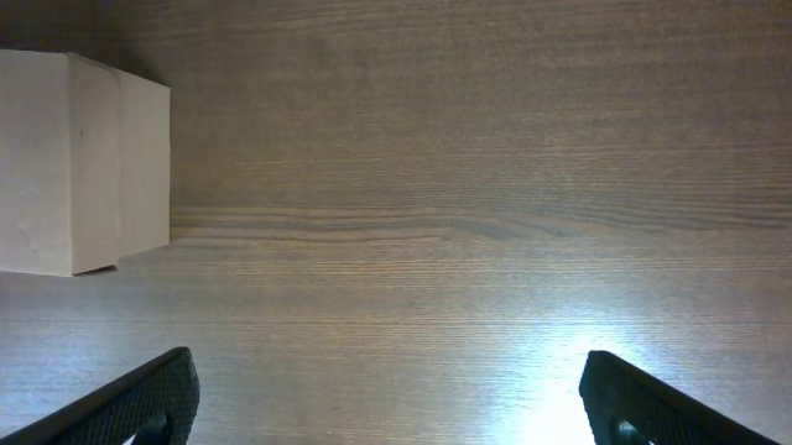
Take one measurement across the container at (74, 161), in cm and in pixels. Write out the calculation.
Physical size ≈ 13.5 cm
Opposite edges: (86, 58), (86, 271)
Apparent size = 271 − 58 = 213 px
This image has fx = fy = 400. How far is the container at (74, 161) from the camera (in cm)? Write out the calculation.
Depth = focal length × physical size / apparent size = 400 × 13.5 / 213 = 25.4 cm
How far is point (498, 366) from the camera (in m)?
0.343
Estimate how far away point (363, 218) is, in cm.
33.7
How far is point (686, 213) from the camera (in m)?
0.320
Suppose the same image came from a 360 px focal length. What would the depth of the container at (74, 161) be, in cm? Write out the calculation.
Depth = focal length × physical size / apparent size = 360 × 13.5 / 213 = 22.8 cm
